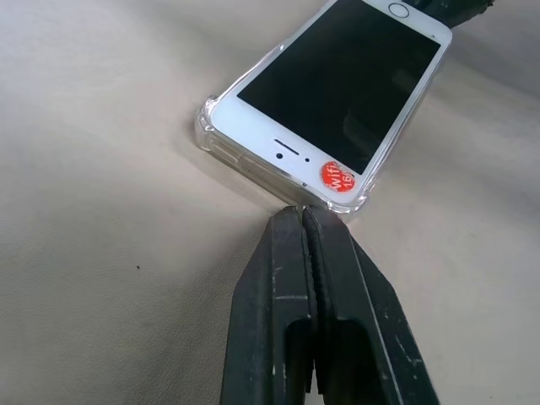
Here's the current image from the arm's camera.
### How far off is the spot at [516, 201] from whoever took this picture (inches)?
Around 5.1 inches.

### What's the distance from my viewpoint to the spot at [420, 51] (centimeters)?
Somewhere near 14.2 centimeters.

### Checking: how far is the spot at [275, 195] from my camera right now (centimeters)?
11.1 centimeters or so.

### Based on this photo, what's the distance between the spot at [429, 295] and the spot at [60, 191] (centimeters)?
Somewhere around 11.6 centimeters.

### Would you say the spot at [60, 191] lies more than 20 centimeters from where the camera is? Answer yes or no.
no

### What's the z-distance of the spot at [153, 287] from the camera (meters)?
Close to 0.088 meters.

